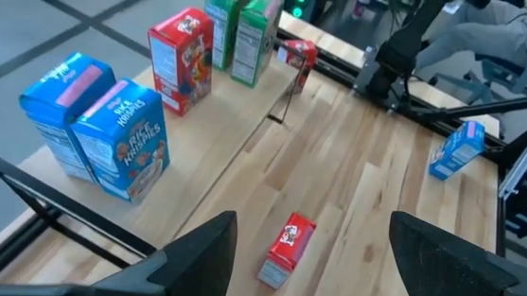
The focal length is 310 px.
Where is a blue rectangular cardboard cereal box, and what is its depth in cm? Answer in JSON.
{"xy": [120, 127], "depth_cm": 26.7}
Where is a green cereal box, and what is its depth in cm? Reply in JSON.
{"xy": [259, 36], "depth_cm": 42.7}
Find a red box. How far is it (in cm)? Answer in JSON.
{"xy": [181, 39], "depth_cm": 34.7}
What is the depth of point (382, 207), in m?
0.625
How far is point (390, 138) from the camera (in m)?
0.741
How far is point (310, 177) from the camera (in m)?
0.621
